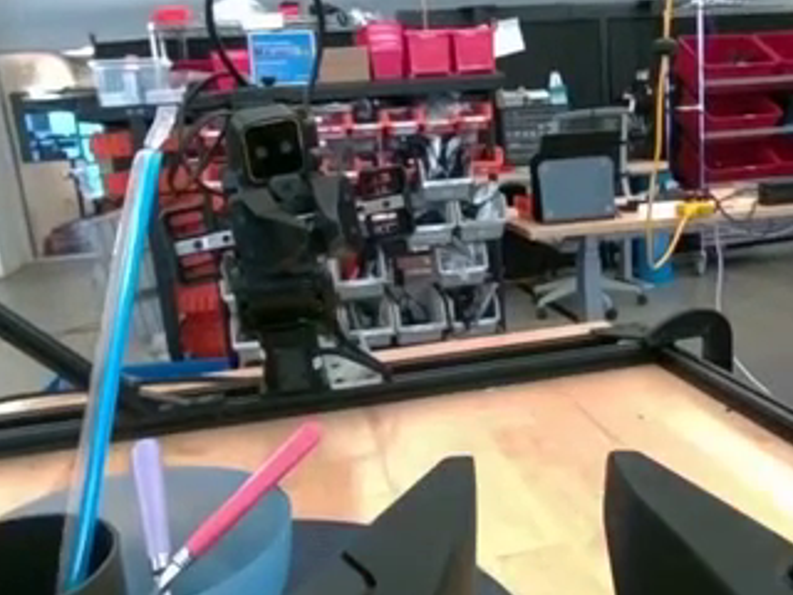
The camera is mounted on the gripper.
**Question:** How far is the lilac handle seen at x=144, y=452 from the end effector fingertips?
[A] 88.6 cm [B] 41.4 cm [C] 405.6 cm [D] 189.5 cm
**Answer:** [B] 41.4 cm

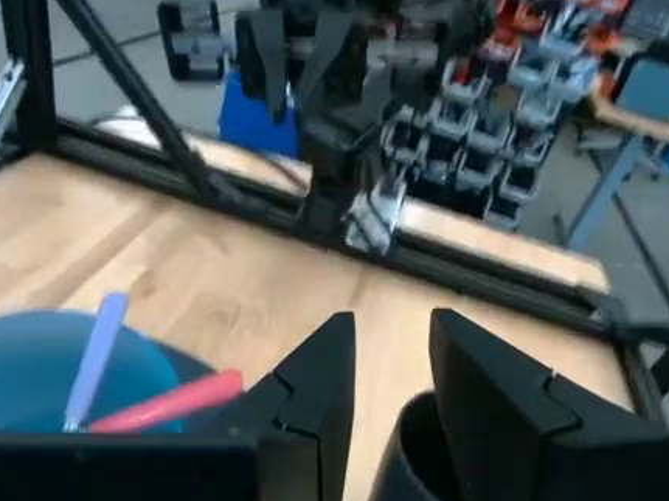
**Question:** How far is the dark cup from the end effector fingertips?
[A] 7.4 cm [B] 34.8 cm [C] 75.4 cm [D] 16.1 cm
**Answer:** [D] 16.1 cm

